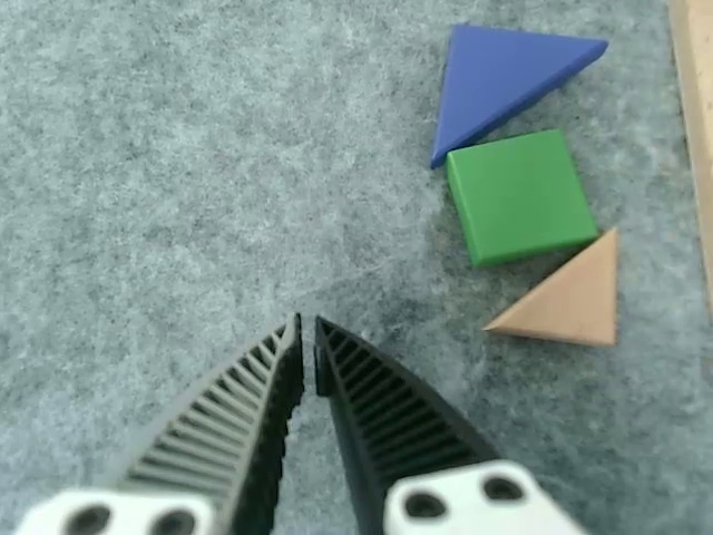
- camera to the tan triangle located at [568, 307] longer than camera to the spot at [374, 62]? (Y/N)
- N
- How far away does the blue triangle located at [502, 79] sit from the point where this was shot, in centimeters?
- I'd say 15.5 centimeters.
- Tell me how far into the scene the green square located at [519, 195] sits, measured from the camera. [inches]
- It's about 5.8 inches away.
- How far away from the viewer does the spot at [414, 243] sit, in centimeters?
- 15.5 centimeters.
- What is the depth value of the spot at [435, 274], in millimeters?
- Around 152 millimeters.
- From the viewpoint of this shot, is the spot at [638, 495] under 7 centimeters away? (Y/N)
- N
